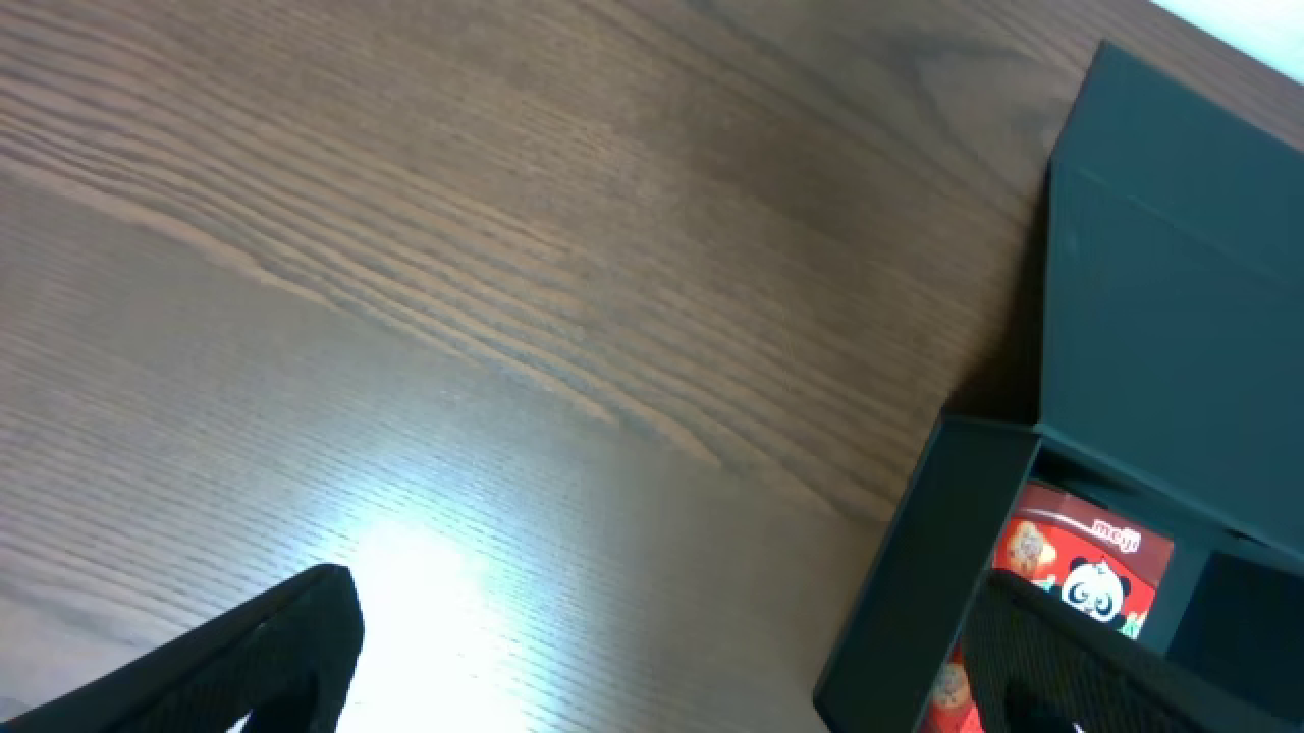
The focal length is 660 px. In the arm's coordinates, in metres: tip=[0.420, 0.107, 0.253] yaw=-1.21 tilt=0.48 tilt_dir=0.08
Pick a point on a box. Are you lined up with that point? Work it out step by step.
Box: at (1166, 434)
Going straight down, the gripper lands at: (584, 430)
Error right in the picture ≈ 0.281 m
Error up in the picture ≈ 0.004 m
Picture right, in the arm's axes = (cos(yaw), sin(yaw)) = (cos(-1.21), sin(-1.21)) = (0.353, -0.936)
Picture up, in the arm's axes = (-sin(yaw), cos(yaw)) = (0.936, 0.353)
Move = error right · picture right + error up · picture up = 0.281 · (0.353, -0.936) + 0.004 · (0.936, 0.353) = (0.103, -0.262) m
New position = tip + move = (0.420, 0.107) + (0.103, -0.262) = (0.523, -0.155) m
Length of the move = √(0.103² + (-0.262)²) = 0.282 m
Lined up (within 0.02 m)? 0.282 ≥ 0.02, so no
